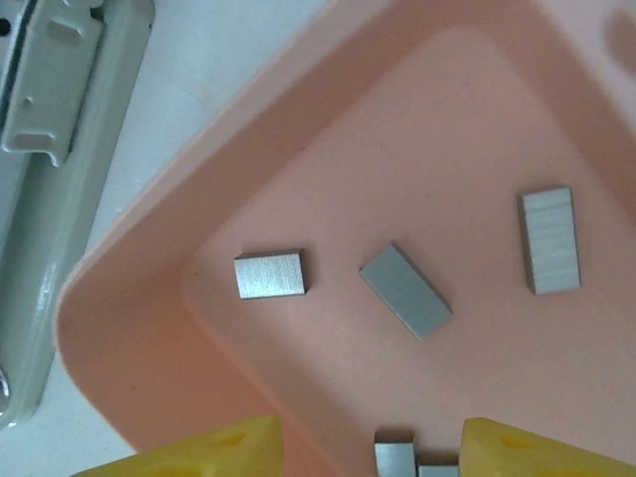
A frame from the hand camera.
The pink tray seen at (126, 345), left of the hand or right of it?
Left

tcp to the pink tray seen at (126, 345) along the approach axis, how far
1.0 inches

